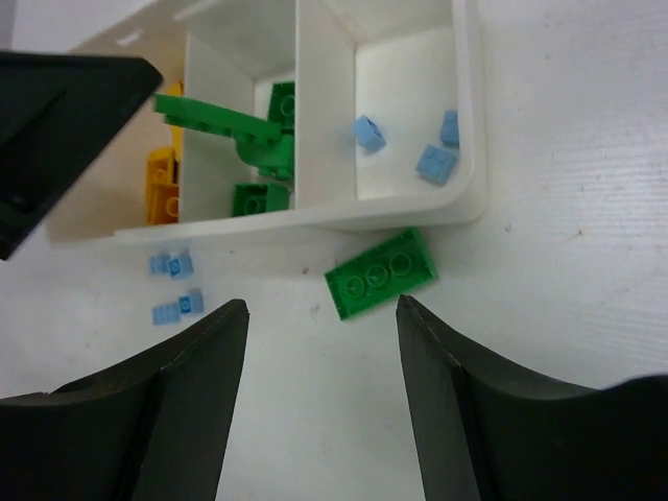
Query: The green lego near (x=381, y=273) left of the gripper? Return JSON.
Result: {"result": false}
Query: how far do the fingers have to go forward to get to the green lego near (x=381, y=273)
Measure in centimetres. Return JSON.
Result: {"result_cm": 6.3}
